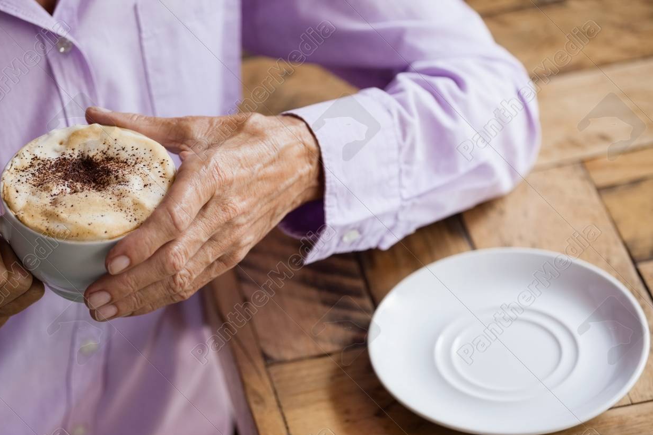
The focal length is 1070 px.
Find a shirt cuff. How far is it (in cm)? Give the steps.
Location: (351, 176)
Opposite edges: (341, 252), (363, 90)
Size in the image = sqrt((363 - 341)^2 + (252 - 90)^2) = 163 px
Physical size ≈ 10.4 cm
Depth = focal length * physical size / size in the image = 1070 * 10.4 / 163 = 68.3 cm
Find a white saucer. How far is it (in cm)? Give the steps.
Location: (519, 348)
Opposite edges: (368, 341), (649, 339)
Size in the image = sqrt((649 - 368)^2 + (341 - 339)^2) = 281 px
Physical size ≈ 16.5 cm
Depth = focal length * physical size / size in the image = 1070 * 16.5 / 281 = 62.8 cm
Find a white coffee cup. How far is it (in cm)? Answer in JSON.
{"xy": [55, 255], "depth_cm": 55.0}
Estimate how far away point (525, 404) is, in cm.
59.8
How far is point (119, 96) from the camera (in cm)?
71.0
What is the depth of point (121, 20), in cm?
69.0
